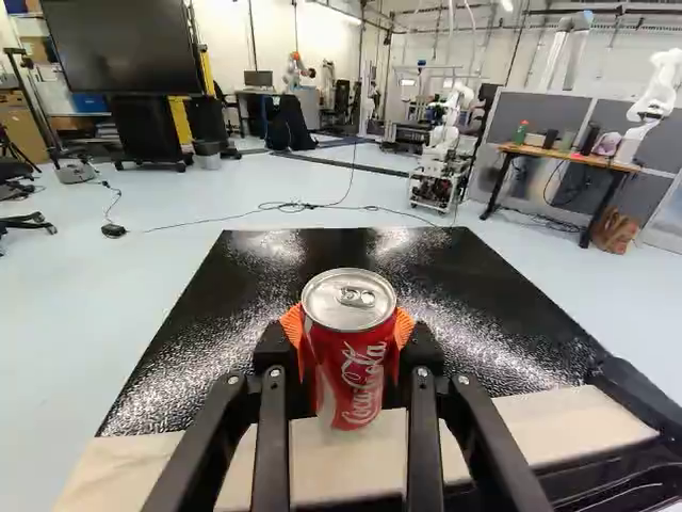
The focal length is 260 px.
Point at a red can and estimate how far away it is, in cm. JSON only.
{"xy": [348, 303], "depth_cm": 14.8}
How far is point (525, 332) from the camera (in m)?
0.29
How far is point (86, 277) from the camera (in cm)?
153.5
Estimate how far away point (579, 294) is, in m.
1.71
